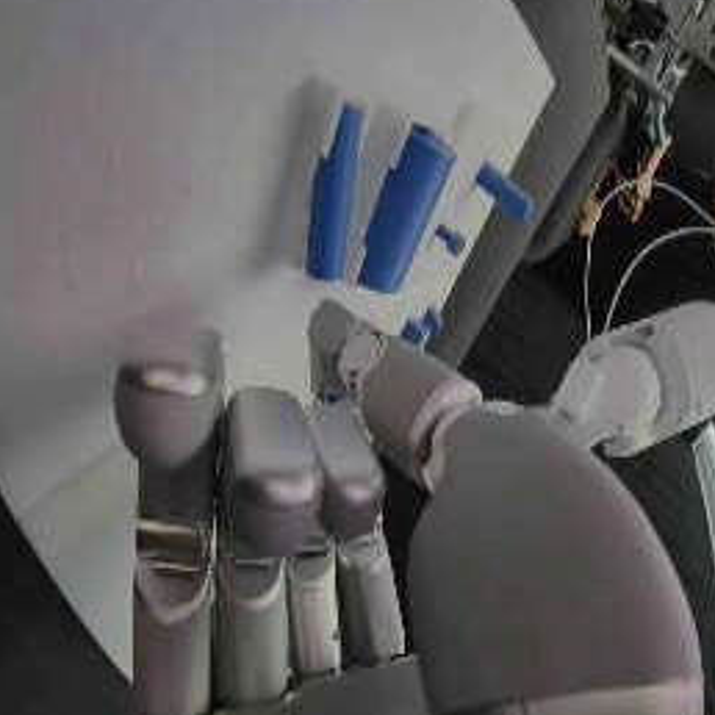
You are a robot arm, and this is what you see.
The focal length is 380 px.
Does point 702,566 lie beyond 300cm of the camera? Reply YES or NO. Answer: NO
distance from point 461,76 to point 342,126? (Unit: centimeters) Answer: 9.7cm
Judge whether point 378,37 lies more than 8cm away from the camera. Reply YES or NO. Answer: YES
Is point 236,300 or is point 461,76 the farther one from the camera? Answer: Point 461,76
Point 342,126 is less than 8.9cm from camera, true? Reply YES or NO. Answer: NO
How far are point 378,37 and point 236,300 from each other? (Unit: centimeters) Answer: 9.5cm
